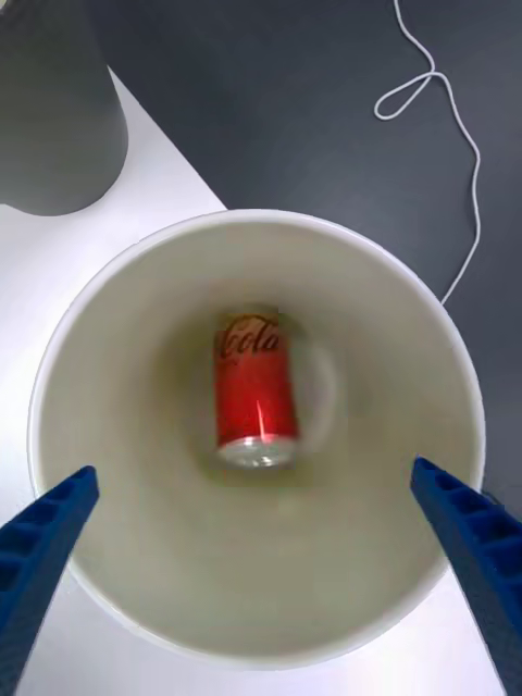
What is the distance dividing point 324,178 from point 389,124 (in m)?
0.226

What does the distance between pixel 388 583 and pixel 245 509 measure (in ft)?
0.457

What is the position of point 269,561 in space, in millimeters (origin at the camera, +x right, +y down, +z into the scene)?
(8, 127, 256)

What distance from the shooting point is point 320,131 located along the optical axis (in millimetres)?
1001

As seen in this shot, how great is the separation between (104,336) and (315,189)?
861 millimetres

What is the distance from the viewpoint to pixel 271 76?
100.5 cm

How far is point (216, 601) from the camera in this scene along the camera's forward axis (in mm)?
219

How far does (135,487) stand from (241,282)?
14.7 centimetres

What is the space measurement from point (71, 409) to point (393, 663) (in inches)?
16.47

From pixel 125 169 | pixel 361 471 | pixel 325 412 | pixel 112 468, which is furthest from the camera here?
pixel 125 169

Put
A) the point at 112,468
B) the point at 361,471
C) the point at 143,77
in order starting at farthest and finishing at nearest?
the point at 143,77
the point at 361,471
the point at 112,468

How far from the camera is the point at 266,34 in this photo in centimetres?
102.1

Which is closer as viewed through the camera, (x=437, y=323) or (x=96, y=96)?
(x=437, y=323)

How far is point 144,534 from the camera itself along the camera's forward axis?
239 mm

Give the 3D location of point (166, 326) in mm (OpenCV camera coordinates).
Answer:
(-61, -17, 291)

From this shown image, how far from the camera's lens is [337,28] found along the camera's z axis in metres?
1.042

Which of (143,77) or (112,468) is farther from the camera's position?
(143,77)

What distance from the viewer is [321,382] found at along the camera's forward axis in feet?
1.338

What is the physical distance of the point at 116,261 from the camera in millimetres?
191

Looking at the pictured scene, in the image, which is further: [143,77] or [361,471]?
[143,77]

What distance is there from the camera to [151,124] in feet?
1.442

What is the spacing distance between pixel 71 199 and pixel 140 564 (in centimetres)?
34.1

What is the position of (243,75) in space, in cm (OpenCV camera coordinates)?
(-3.2, -65.1, 99.8)
